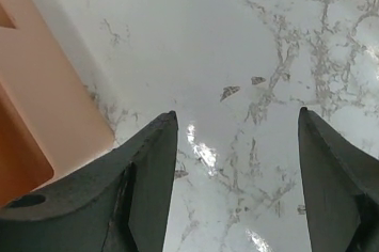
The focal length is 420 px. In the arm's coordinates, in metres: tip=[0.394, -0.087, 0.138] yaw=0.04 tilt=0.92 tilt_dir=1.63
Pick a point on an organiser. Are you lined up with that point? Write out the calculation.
Organiser: pixel (21, 79)
Where the gripper would land if it went straight down: (244, 105)
Gap right in the picture ≈ -0.106 m
Gap up in the picture ≈ 0.016 m
Picture right, in the arm's axes = (cos(yaw), sin(yaw)) = (cos(0.04), sin(0.04)) = (0.999, 0.040)
Picture up, in the arm's axes = (-sin(yaw), cos(yaw)) = (-0.040, 0.999)
Move = gap right × picture right + gap up × picture up = -0.106 × (0.999, 0.040) + 0.016 × (-0.040, 0.999) = (-0.107, 0.012) m
Goal = tip + move = (0.394, -0.087) + (-0.107, 0.012) = (0.287, -0.075) m
Length of the move = √((-0.107)² + 0.012²) = 0.108 m
Lined up (within 0.02 m)? 0.108 ≥ 0.02, so no
